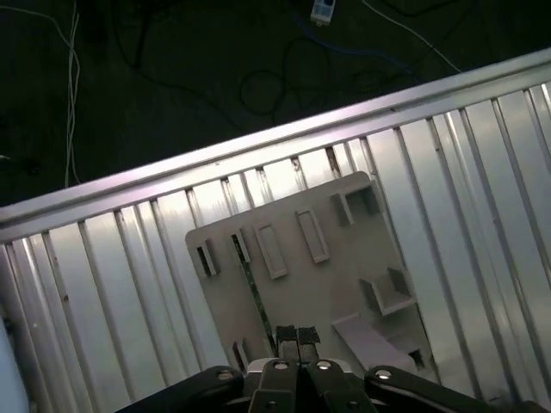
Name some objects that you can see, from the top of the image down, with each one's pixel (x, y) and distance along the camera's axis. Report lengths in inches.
- blue cable: [402, 65]; 49.0 in
- black cable: [362, 82]; 48.6 in
- black cable: [201, 96]; 47.6 in
- gray plastic block: [210, 267]; 13.3 in
- gray plastic block: [386, 294]; 14.0 in
- gray plastic block: [406, 345]; 13.0 in
- gray plastic block: [238, 348]; 13.3 in
- gray plastic block: [371, 349]; 10.3 in

